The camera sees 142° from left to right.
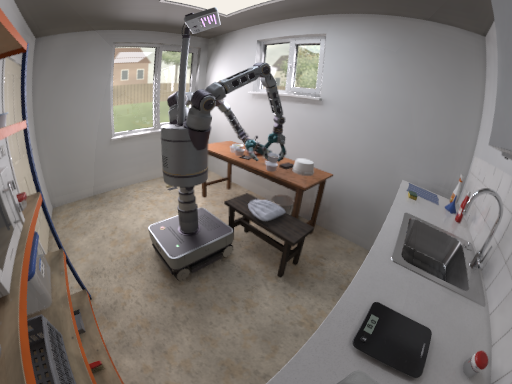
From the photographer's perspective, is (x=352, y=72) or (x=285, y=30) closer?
(x=352, y=72)

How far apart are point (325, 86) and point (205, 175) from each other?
1.56 metres

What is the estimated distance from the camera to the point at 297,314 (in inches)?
52.66

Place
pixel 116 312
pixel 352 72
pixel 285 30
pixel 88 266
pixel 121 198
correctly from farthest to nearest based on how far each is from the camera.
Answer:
pixel 121 198 → pixel 285 30 → pixel 352 72 → pixel 88 266 → pixel 116 312

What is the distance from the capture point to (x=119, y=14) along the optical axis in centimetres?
139.3

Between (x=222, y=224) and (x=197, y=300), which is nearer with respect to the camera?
(x=197, y=300)

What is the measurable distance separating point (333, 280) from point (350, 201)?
0.88 meters

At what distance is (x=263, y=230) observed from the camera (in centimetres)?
229.8

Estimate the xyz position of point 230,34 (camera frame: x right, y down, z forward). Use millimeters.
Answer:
(-402, -2483, 2588)

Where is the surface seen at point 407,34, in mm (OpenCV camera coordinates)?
(1391, -1446, 1135)

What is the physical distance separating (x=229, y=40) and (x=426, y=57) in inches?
107.90

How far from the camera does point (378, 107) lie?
5.296 feet

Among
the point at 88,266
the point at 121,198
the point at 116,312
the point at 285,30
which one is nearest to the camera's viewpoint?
the point at 116,312

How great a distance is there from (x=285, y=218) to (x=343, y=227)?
925 mm

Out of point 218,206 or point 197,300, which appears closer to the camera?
point 197,300

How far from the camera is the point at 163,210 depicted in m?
2.46

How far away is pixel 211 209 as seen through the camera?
260.4 centimetres

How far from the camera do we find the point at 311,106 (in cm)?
211.8

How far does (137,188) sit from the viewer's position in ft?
9.60

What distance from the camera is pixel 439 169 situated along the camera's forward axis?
1.34 metres

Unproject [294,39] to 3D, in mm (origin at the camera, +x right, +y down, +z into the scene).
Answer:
(475, -1880, 2040)

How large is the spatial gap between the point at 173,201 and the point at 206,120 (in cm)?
178.4

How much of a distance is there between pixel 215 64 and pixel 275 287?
338.2cm
